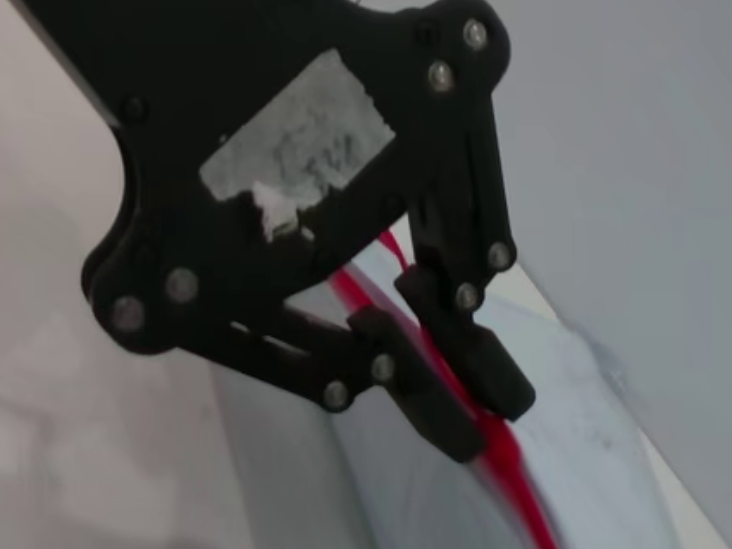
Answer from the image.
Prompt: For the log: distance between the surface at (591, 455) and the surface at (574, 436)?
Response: 1.0 cm

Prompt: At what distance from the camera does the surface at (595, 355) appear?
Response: 47.7 cm

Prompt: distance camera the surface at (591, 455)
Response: 41.9 cm

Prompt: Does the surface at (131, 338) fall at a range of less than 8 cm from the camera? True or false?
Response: false

